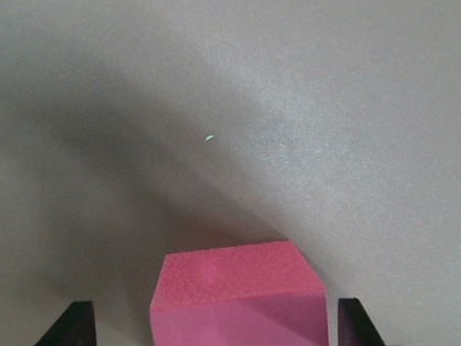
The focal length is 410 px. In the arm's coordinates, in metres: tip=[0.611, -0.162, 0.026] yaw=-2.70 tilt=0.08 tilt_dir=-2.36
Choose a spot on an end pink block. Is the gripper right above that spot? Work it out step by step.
End pink block: pixel (238, 315)
Where the gripper would land: (217, 304)
Offset right in the picture ≈ 0.006 m
Offset up in the picture ≈ 0.011 m, ignoring height (the point only appears below the landing spot because of the viewpoint)
Picture right, in the arm's axes = (cos(yaw), sin(yaw)) = (cos(-2.70), sin(-2.70)) = (-0.904, -0.427)
Picture up, in the arm's axes = (-sin(yaw), cos(yaw)) = (0.427, -0.904)
Move = offset right × picture right + offset up × picture up = 0.006 × (-0.904, -0.427) + 0.011 × (0.427, -0.904) = (-0.001, -0.013) m
Target = tip + move = (0.611, -0.162) + (-0.001, -0.013) = (0.610, -0.175) m
Distance to move = √((-0.001)² + (-0.013)²) = 0.013 m
Lined up (within 0.02 m)? 0.013 < 0.02, so yes
